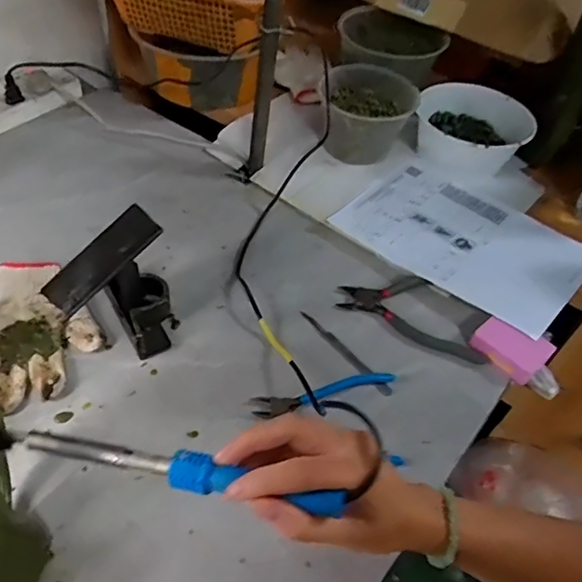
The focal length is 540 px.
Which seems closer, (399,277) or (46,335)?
(46,335)

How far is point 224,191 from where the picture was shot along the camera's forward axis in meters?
0.797

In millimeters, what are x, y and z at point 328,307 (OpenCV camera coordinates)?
(45, 21, 653)

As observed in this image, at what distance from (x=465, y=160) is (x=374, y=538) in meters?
0.600

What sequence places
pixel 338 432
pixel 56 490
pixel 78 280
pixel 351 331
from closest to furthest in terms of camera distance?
pixel 338 432
pixel 56 490
pixel 78 280
pixel 351 331

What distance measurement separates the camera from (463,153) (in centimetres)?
78.0

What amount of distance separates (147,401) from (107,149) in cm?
47.3

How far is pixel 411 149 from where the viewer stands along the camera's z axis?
890 mm

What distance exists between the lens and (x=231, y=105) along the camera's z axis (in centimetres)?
91.2

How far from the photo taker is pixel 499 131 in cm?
91.7

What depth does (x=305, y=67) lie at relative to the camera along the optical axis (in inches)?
39.63

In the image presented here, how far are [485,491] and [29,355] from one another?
72.5 cm

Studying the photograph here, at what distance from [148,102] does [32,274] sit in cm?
54.8

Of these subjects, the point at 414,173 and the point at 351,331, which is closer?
the point at 351,331

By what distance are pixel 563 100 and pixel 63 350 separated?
0.823 metres

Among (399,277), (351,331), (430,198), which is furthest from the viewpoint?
(430,198)

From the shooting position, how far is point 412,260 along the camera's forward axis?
2.323 feet

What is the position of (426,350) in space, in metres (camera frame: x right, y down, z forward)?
(0.152, 0.068, 0.608)

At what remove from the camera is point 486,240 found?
0.735m

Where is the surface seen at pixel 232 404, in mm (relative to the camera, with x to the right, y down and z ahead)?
(-61, 118, 546)

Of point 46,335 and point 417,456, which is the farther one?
point 46,335

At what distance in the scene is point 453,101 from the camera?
0.897 metres

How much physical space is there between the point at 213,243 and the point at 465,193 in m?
0.378
